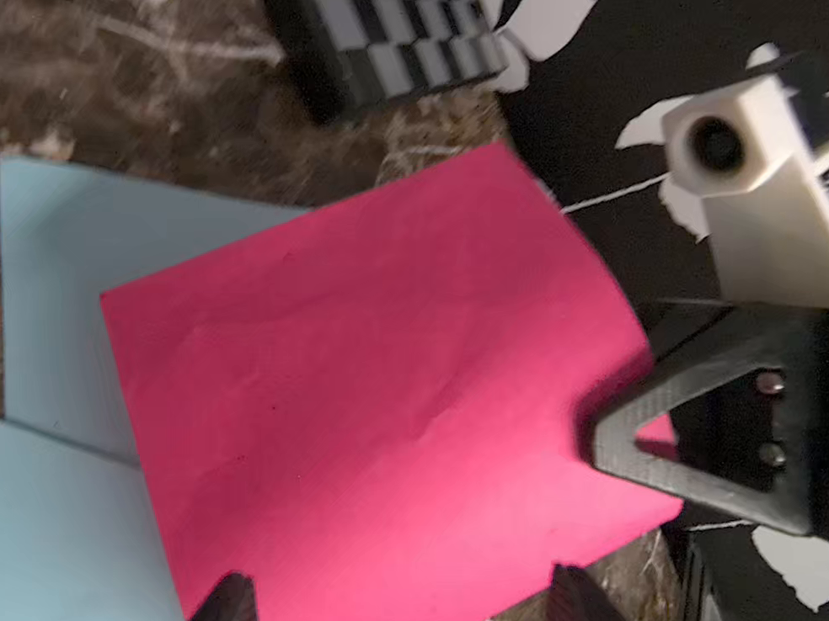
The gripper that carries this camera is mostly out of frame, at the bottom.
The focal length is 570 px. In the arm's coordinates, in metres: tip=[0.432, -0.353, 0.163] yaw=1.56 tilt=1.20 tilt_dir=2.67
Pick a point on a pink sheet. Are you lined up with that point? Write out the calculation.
Pink sheet: pixel (367, 368)
Spot straight below the gripper: (50, 603)
Offset right in the image ≈ 0.025 m
Offset up in the image ≈ 0.053 m
Image right, in the arm's axes = (cos(yaw), sin(yaw)) = (cos(1.56), sin(1.56)) = (0.011, 1.000)
Image up, in the arm's axes = (-sin(yaw), cos(yaw)) = (-1.000, 0.011)
Move = offset right × image right + offset up × image up = 0.025 × (0.011, 1.000) + 0.053 × (-1.000, 0.011) = (-0.053, 0.026) m
Target = tip + move = (0.432, -0.353) + (-0.053, 0.026) = (0.379, -0.327) m
Distance to move = √((-0.053)² + 0.026²) = 0.059 m
Lined up (within 0.02 m)? 0.059 ≥ 0.02, so no
